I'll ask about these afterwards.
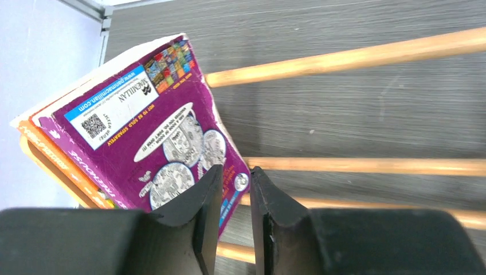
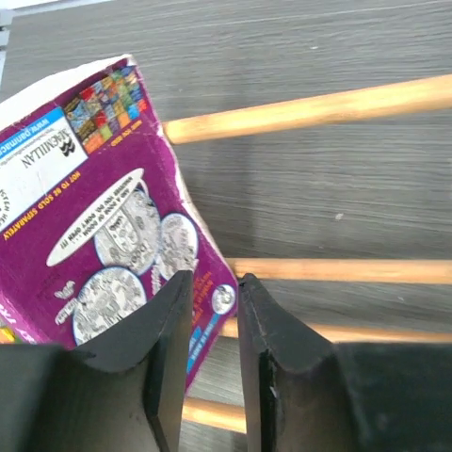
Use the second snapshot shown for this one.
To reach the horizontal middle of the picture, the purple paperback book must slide right.
